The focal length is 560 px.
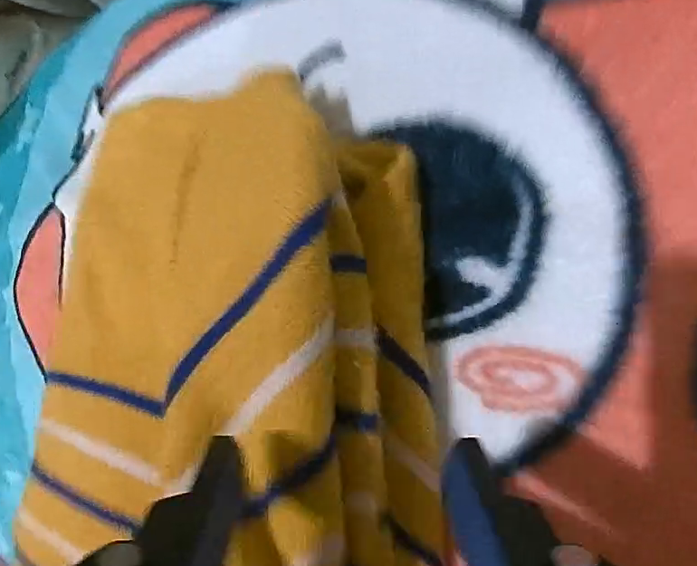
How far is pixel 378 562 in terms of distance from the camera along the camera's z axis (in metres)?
0.138

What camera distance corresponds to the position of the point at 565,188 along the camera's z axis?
0.148 metres

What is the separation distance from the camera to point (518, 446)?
149 millimetres

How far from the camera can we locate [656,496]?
0.122 m

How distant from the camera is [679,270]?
0.126 meters

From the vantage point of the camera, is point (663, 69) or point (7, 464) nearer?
point (663, 69)

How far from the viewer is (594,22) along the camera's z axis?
0.145m

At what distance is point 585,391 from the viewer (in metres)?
0.139

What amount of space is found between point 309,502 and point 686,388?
0.330ft

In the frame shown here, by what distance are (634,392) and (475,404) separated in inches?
1.88

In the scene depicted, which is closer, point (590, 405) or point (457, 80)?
point (590, 405)

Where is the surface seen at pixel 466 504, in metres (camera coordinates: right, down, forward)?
(0.023, 0.042, 0.098)

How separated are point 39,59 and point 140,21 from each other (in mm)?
222

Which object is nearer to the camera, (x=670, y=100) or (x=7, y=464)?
(x=670, y=100)

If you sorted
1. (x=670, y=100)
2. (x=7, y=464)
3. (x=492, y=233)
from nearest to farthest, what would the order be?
(x=670, y=100)
(x=492, y=233)
(x=7, y=464)

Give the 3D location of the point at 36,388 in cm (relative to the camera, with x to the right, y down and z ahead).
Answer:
(-23.5, 7.8, 36.7)

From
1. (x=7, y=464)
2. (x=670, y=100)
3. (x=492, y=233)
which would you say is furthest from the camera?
(x=7, y=464)

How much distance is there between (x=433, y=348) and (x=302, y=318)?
5.0 cm

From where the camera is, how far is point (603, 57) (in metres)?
0.143

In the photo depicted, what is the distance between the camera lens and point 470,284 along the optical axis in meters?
0.164

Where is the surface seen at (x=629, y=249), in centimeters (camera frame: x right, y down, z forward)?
(7.5, -0.9, 13.5)

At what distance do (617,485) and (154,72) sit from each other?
1.006 feet

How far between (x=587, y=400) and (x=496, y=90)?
0.098 meters
